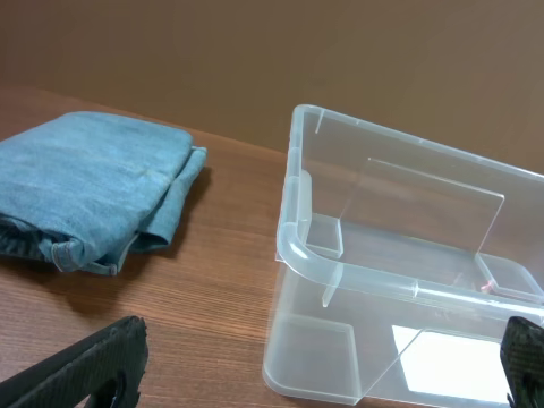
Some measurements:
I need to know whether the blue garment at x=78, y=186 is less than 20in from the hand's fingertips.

Yes

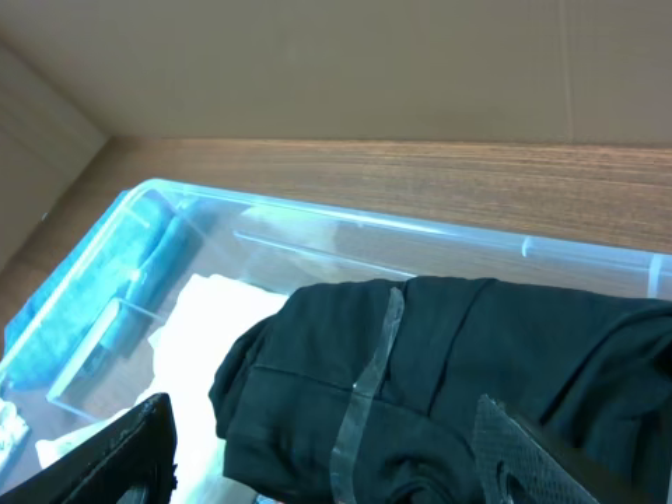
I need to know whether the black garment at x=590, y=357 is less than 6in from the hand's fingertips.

Yes

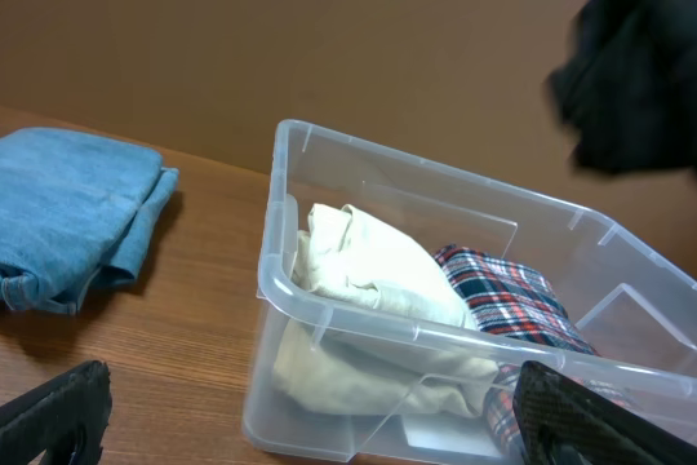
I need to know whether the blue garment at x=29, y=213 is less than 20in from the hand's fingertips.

Yes

